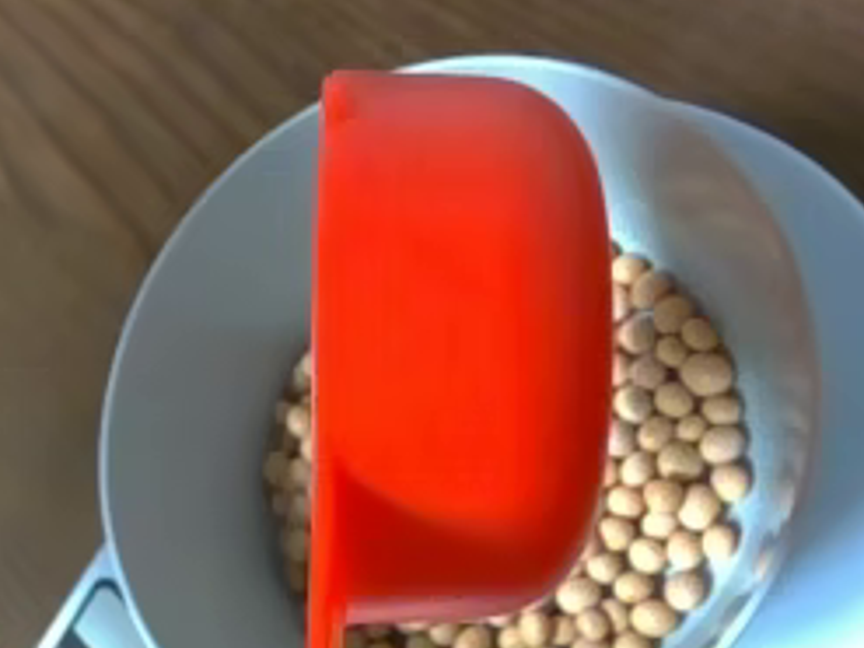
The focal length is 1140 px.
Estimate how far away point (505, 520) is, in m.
0.10
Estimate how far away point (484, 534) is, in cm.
10.2
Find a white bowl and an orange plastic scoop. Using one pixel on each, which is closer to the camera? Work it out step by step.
White bowl: pixel (215, 341), depth ≈ 22.0 cm
Orange plastic scoop: pixel (463, 302), depth ≈ 10.2 cm
Comparison: 10.2 < 22.0
Answer: orange plastic scoop
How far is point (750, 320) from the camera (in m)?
0.18
